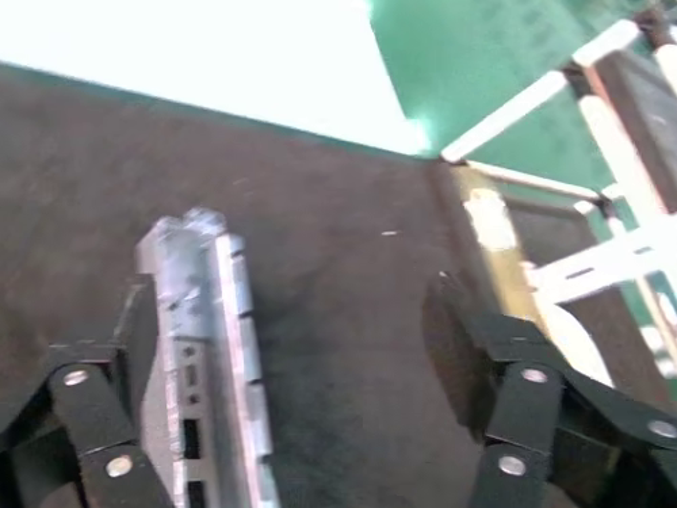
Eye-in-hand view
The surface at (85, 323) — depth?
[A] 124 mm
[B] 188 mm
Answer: [B]
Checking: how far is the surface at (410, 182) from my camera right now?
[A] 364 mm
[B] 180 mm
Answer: [A]
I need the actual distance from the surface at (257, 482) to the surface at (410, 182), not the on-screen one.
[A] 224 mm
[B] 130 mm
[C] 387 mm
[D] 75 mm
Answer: [A]
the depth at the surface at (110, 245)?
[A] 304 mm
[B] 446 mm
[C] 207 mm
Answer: [C]
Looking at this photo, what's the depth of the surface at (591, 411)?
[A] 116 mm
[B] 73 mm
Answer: [A]
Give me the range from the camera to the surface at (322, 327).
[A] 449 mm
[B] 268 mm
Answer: [B]
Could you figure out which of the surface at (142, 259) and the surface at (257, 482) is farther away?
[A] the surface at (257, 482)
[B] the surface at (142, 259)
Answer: [B]
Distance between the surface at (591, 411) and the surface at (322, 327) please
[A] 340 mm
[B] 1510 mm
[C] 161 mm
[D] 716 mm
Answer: [C]
